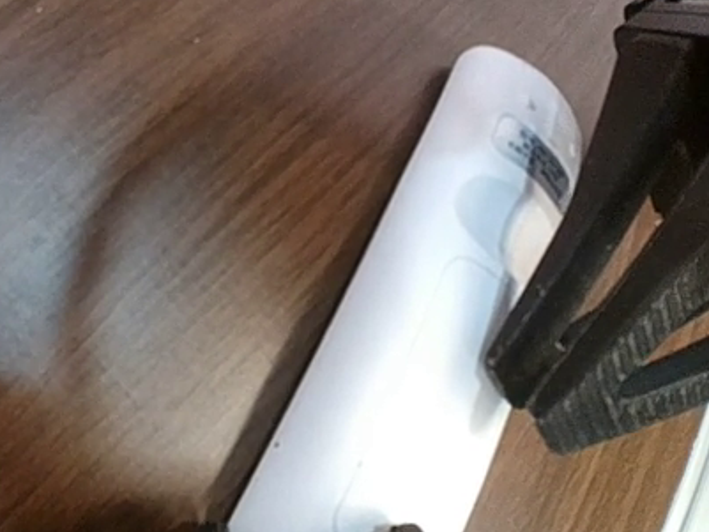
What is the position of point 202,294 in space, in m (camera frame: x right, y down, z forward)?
(-0.028, 0.005, 0.109)

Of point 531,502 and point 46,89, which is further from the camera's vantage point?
point 531,502

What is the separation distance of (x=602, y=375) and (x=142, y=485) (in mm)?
81

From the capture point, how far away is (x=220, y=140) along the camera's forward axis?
0.381 feet

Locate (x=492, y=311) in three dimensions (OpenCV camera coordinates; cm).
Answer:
(2.7, 0.9, 11.6)

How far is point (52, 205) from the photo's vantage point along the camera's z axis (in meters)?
0.096

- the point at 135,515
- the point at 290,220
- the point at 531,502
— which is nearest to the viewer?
the point at 135,515

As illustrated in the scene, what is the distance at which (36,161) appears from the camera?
0.313 ft

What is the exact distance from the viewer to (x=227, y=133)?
0.117 meters

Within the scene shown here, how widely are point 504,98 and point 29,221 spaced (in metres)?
0.108

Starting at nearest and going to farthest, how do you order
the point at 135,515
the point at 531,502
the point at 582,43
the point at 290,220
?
the point at 135,515 < the point at 290,220 < the point at 531,502 < the point at 582,43

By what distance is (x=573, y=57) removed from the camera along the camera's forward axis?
19.4 cm

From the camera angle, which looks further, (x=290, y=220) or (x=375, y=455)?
(x=290, y=220)

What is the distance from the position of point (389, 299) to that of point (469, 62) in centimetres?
7.1

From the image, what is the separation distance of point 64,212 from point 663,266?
4.03 inches

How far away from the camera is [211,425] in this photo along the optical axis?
0.345ft

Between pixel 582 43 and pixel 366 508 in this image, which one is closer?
pixel 366 508

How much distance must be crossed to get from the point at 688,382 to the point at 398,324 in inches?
2.23

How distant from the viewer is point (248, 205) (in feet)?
0.384

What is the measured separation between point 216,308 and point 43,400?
0.037 meters

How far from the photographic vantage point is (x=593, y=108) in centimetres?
19.4

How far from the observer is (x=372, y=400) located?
103mm

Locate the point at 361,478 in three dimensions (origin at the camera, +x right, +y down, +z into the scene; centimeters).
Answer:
(0.2, 3.6, 9.7)
